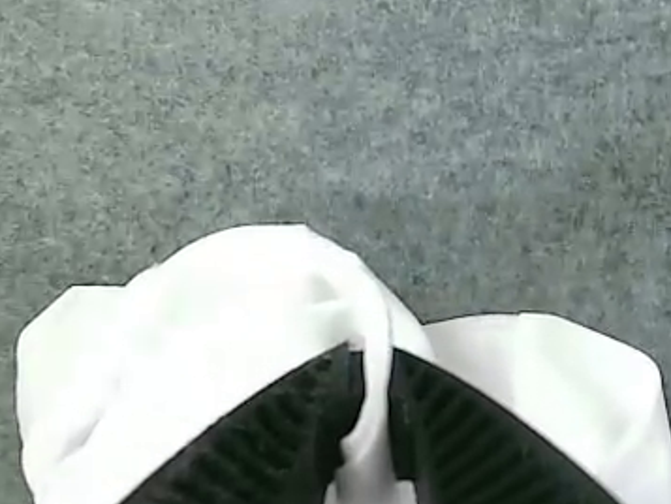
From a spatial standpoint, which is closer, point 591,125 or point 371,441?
point 371,441

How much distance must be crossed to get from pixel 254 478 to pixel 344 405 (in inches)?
1.01

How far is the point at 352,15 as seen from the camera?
22.7 centimetres

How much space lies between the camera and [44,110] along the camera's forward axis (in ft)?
0.800

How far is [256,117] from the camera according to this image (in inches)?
9.14

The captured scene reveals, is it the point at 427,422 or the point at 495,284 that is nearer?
the point at 427,422

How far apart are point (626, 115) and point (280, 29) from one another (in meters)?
0.095

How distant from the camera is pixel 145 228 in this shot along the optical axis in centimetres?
23.8

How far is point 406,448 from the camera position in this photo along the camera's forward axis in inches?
4.81

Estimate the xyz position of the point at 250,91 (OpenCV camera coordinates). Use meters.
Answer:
(-0.023, -0.043, 0.233)

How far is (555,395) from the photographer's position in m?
0.196

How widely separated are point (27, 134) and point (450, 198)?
0.118 metres

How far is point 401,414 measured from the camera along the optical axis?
12.5 centimetres

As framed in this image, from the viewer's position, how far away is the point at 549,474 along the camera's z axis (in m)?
0.104

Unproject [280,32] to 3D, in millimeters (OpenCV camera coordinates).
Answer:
(-15, -59, 231)

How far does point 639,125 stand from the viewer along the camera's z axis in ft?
0.697

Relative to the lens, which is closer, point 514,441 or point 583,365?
point 514,441

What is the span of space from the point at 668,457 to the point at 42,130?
0.184 m

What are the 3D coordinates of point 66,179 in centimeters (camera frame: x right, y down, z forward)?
(-7.3, -2.0, 24.2)

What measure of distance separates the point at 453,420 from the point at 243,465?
0.030 metres
